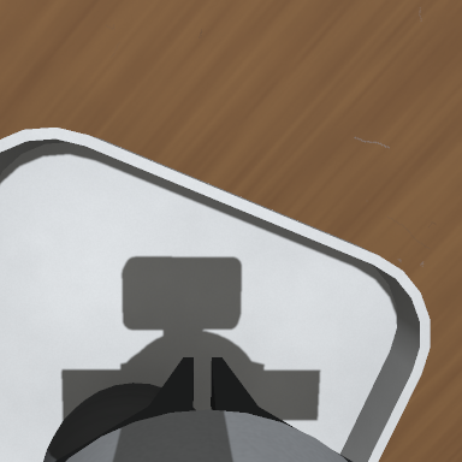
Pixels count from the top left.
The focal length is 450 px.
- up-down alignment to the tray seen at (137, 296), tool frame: up: 14 millimetres
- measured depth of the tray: 199 millimetres
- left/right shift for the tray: left: 28 millimetres
